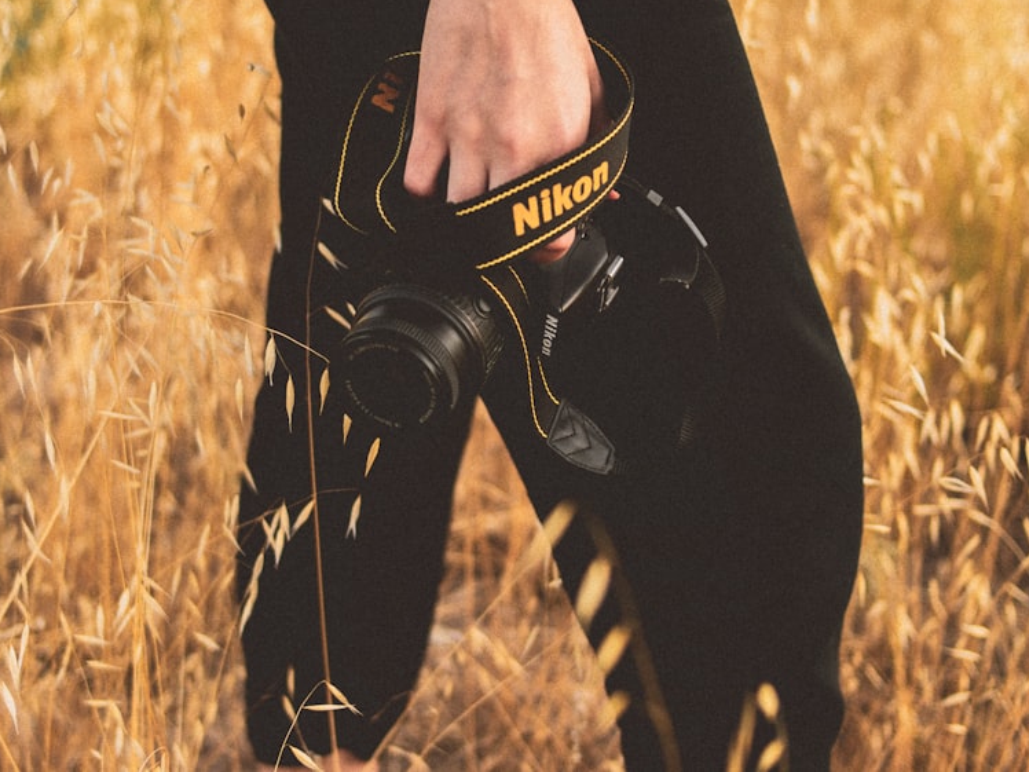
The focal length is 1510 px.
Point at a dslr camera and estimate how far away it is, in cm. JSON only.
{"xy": [460, 328], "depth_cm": 71.7}
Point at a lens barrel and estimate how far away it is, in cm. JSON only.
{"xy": [416, 354], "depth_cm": 70.0}
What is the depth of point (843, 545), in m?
0.81
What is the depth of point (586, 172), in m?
0.69
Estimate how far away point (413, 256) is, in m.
0.73
